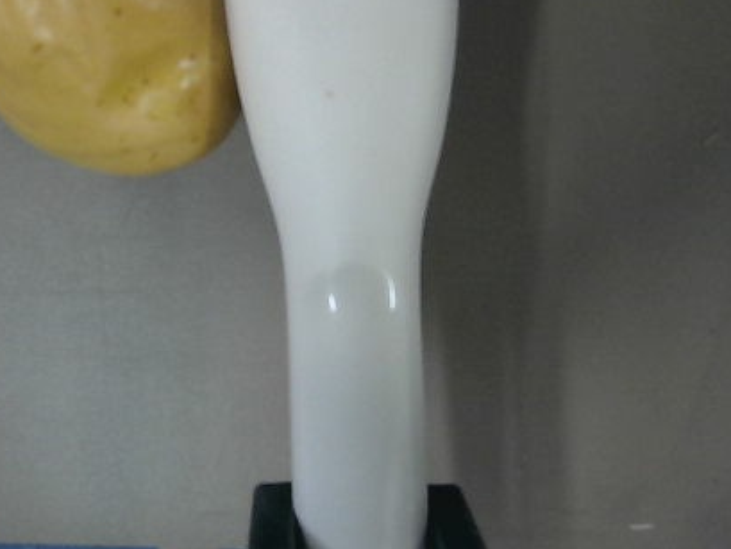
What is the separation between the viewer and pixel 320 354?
0.466ft

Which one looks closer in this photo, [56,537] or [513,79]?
[513,79]

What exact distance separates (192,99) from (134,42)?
14 millimetres

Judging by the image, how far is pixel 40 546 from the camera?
0.218 meters

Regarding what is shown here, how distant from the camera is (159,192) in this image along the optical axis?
191 mm

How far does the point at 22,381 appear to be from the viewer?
20.4 centimetres

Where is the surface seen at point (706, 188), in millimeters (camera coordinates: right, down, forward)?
(77, -19, 193)

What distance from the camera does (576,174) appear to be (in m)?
0.192

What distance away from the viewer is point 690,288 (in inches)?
7.87

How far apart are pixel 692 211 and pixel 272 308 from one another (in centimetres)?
9.9

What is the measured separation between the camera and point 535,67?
0.185m

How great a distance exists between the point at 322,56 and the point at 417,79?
17mm

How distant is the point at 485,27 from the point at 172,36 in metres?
0.075

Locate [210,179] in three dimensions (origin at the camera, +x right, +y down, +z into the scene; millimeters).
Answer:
(-36, -22, 191)

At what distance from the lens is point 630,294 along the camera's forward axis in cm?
20.0

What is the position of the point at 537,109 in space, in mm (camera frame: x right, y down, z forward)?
(38, -37, 187)

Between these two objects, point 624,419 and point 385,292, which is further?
point 624,419

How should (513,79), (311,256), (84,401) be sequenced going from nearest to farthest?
(311,256) → (513,79) → (84,401)

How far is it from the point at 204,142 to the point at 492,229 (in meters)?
0.077

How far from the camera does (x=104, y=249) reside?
195 millimetres

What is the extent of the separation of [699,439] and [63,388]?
157 mm

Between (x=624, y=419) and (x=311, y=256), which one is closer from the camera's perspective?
(x=311, y=256)

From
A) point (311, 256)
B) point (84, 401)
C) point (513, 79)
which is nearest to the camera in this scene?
point (311, 256)
